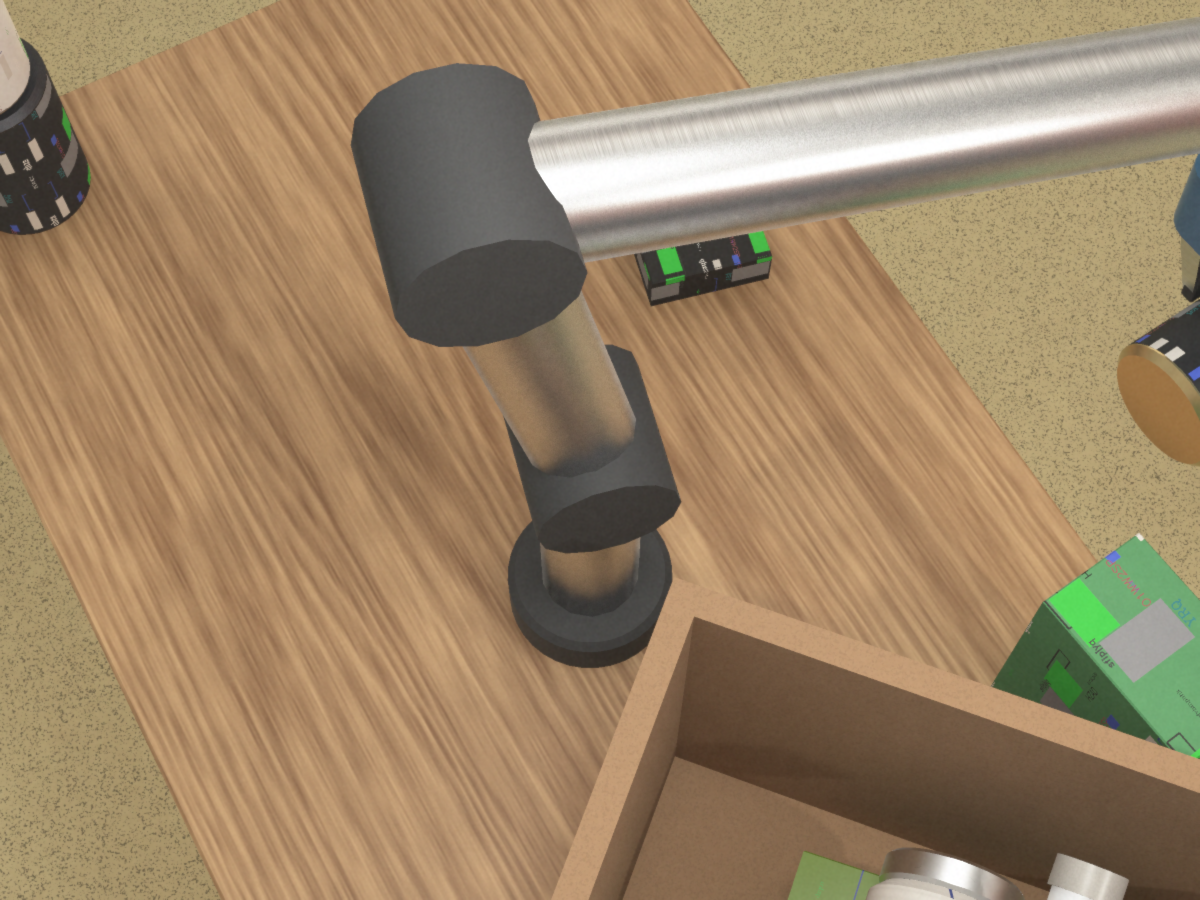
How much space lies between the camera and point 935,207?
1892 mm

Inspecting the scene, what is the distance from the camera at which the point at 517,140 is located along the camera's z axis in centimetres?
63.3

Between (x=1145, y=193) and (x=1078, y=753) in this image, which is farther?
(x=1145, y=193)

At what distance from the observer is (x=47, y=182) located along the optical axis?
1092 mm

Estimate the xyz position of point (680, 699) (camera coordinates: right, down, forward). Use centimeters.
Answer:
(3.8, 11.9, 88.4)

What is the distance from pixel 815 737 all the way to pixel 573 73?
1.637 ft

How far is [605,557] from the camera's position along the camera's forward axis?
0.918 m

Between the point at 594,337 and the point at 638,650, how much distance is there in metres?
0.306

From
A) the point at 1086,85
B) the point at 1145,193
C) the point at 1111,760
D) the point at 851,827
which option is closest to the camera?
the point at 1086,85

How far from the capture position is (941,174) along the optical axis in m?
0.677

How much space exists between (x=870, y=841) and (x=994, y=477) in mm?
227

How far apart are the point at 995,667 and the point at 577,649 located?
230 mm

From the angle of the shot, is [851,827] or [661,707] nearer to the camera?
[661,707]

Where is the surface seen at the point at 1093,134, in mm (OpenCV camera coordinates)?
(183, -117, 687)

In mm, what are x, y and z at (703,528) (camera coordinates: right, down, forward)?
(59, 44, 1049)

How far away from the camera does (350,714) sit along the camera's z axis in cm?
100.2

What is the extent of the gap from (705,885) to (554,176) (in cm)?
46.1

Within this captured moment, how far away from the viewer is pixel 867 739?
85.2 centimetres

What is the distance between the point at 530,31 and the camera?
1.197 meters

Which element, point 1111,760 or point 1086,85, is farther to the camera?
point 1111,760

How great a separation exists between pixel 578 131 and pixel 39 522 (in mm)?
1229

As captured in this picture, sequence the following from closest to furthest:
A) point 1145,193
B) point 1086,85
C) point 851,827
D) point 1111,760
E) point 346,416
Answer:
1. point 1086,85
2. point 1111,760
3. point 851,827
4. point 346,416
5. point 1145,193

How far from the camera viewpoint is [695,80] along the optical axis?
1.180 m
